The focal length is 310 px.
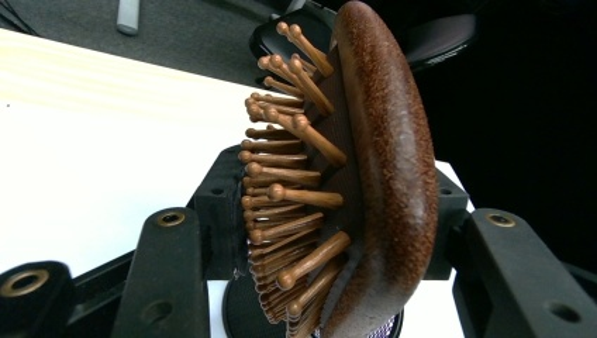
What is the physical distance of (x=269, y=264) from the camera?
84 mm

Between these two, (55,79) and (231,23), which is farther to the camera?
(231,23)

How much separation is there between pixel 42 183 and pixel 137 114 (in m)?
0.108

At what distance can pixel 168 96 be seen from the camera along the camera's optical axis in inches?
12.83

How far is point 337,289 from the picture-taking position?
74 millimetres

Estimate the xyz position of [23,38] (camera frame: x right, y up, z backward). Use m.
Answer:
(-0.248, 0.118, -0.274)

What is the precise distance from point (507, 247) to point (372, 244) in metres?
0.031

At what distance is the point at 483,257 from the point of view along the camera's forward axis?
0.067m

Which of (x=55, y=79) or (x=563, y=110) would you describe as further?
(x=563, y=110)

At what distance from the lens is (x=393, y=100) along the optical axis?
2.59 inches

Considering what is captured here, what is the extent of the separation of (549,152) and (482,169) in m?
0.196

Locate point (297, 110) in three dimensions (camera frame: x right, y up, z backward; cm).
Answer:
(0.0, 1.9, -9.9)

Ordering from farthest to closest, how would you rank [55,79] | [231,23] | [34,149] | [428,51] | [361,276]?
[231,23] > [428,51] > [55,79] > [34,149] > [361,276]

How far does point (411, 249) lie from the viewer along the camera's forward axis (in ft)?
0.194

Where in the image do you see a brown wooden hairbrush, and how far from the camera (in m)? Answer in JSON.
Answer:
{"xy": [383, 175], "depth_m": 0.062}

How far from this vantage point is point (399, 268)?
0.060 m

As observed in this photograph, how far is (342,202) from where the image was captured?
74 mm

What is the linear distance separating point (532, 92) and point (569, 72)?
0.102 meters
